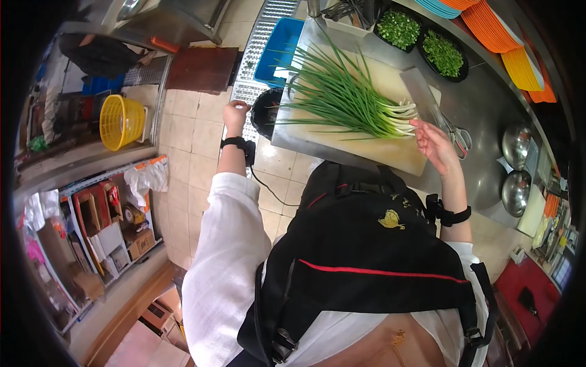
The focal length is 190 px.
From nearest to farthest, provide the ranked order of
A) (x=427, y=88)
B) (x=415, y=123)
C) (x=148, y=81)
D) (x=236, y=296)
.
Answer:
1. (x=236, y=296)
2. (x=415, y=123)
3. (x=427, y=88)
4. (x=148, y=81)

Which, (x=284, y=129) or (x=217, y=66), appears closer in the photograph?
(x=284, y=129)

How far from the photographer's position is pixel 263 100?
0.918 metres

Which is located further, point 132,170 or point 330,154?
point 132,170

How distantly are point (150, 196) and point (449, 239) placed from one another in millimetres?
2257

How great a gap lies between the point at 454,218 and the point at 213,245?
0.439 metres

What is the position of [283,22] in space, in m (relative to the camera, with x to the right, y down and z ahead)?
(-0.087, -0.947, 0.799)

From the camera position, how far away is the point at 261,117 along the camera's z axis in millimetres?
931

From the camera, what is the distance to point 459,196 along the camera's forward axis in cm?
27.2

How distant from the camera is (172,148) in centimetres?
138.5

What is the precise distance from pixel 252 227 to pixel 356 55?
0.514m

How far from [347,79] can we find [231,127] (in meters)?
0.321

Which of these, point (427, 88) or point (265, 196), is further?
point (265, 196)

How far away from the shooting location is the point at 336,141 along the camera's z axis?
51.1 cm

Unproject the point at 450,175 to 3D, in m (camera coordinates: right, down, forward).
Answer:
(0.307, -0.015, 0.282)

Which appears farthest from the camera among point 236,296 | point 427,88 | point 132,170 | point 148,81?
point 148,81

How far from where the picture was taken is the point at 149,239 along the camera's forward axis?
4.531 feet

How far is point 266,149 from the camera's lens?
4.480ft

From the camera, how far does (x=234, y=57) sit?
1.136 meters

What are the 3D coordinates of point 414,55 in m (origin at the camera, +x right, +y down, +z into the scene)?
(0.363, -0.398, 0.395)

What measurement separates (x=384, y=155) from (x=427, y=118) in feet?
0.634

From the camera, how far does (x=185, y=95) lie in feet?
4.048

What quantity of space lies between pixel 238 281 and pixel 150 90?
2055mm
